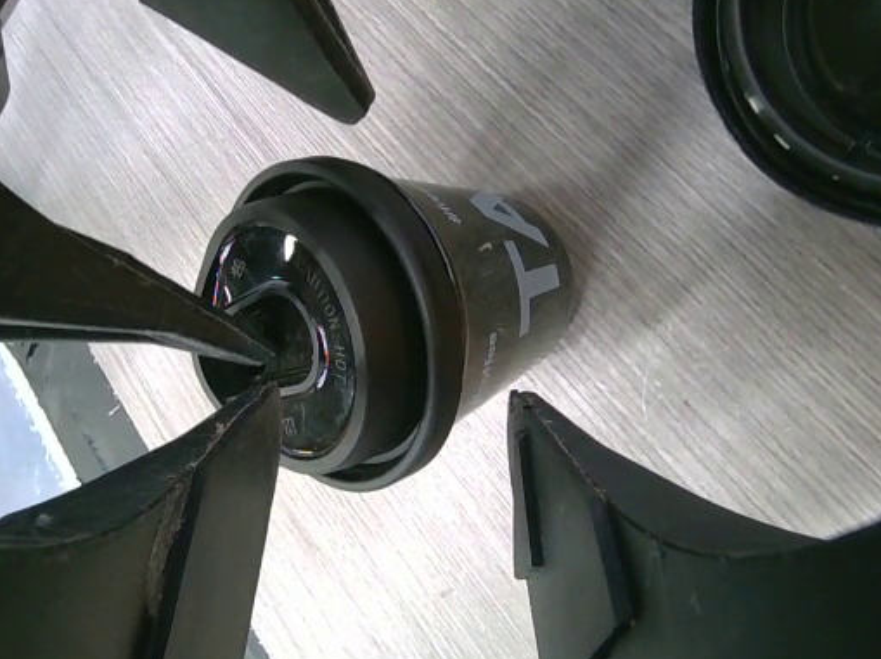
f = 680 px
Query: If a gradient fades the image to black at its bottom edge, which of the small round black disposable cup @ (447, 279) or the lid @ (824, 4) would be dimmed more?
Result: the small round black disposable cup
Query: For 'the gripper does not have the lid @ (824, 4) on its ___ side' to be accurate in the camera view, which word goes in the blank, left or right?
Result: left
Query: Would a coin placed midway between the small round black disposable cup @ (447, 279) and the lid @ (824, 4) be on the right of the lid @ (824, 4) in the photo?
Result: no
